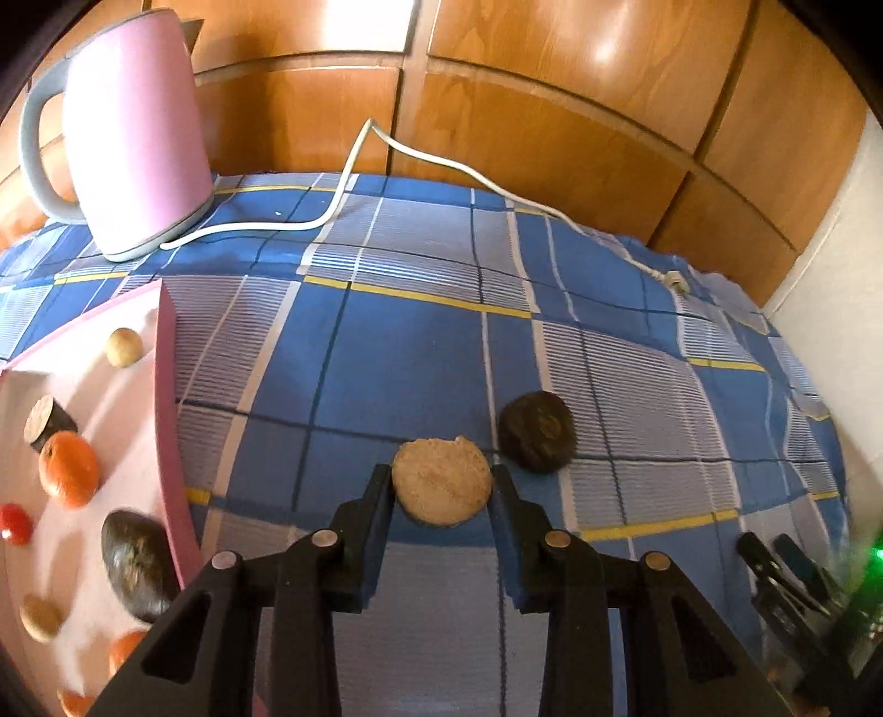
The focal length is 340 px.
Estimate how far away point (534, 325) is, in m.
0.231
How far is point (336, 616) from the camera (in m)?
0.107
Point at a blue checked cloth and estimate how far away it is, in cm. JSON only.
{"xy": [420, 342], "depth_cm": 20.1}
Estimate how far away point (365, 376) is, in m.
0.179
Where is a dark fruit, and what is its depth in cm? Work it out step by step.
Position in the image: (537, 423)
Endpoints: (528, 393), (544, 474)
Apparent size = √((544 - 528)² + (474 - 393)²) = 83 px
Physical size ≈ 4.2 cm
Depth = focal length · physical size / apparent size = 340 · 4.2 / 83 = 17.2 cm
